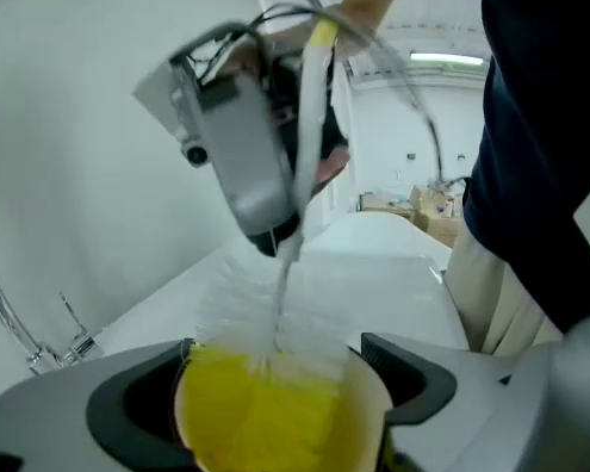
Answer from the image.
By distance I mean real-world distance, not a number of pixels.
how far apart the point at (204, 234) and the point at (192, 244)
approximately 5.6 cm
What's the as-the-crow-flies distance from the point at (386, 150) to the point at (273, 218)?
approximately 381.5 cm
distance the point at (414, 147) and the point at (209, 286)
approximately 401.6 cm
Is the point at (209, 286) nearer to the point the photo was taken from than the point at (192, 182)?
yes
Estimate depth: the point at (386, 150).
approximately 308.4 cm
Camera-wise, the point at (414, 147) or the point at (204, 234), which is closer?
the point at (204, 234)
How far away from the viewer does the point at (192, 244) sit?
approximately 47.7 cm
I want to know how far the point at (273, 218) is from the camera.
approximately 7.0 cm
